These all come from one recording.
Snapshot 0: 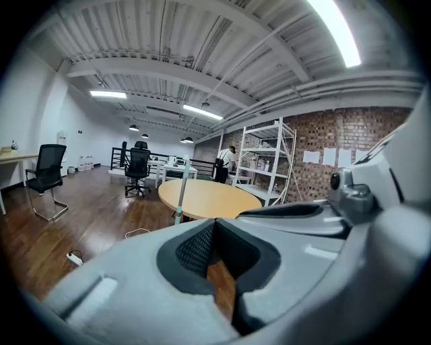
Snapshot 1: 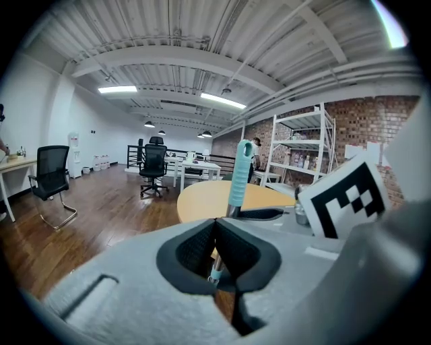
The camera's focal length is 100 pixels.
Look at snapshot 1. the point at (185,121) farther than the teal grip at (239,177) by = 4.60 metres
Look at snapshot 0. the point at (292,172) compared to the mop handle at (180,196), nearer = the mop handle at (180,196)
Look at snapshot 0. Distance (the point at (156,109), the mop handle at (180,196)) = 4.17 metres
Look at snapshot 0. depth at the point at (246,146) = 2.98 metres
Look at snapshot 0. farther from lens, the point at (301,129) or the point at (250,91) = the point at (250,91)
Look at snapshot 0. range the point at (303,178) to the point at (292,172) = 0.25 metres
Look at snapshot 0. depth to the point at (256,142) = 2.63 metres
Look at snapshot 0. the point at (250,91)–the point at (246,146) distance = 1.51 metres
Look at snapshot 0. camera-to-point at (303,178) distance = 1.49 metres
